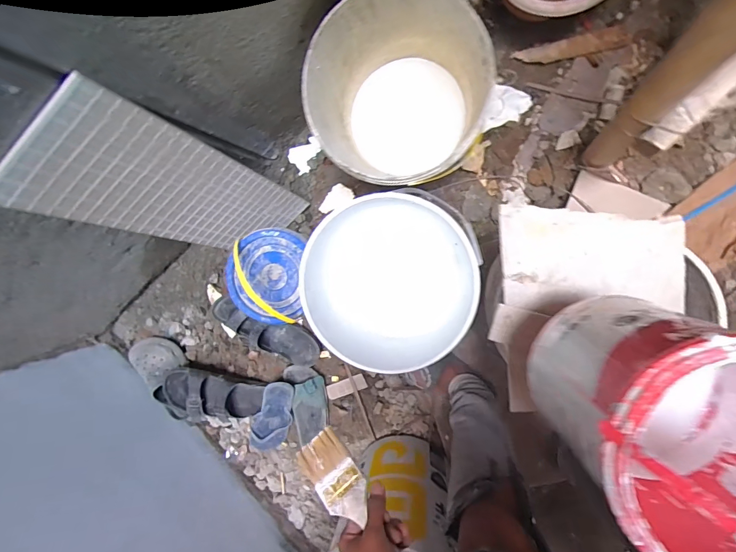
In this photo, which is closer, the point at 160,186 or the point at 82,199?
the point at 82,199

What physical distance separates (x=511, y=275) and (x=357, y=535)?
401 mm

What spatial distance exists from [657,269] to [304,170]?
75.0cm

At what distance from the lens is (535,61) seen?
890mm

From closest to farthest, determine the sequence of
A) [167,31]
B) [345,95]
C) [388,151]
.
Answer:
[167,31]
[345,95]
[388,151]

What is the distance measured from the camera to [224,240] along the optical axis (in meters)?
0.832

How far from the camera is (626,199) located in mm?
884

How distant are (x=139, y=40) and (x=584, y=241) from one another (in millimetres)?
627

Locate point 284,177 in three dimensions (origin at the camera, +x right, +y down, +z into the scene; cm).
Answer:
(-21.0, -24.7, 97.1)

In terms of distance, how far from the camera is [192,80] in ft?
1.795

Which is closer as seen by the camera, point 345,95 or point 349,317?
point 349,317

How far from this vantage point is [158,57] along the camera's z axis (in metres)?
0.477

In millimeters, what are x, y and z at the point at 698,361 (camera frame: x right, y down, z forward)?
(222, 57, 267)

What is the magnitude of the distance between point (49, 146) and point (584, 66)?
1012mm

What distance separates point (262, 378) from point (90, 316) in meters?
0.437

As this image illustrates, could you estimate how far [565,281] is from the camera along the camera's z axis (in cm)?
58.2

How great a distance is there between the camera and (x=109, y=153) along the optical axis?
482 millimetres

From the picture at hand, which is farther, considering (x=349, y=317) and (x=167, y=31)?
(x=349, y=317)

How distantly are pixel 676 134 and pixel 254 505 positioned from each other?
3.872 ft

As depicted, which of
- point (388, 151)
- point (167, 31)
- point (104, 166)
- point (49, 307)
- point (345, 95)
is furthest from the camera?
point (388, 151)

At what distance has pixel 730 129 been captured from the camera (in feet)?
2.796

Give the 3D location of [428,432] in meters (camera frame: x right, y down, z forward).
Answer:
(0.156, 0.405, 1.024)

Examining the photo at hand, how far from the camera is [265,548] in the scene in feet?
3.068
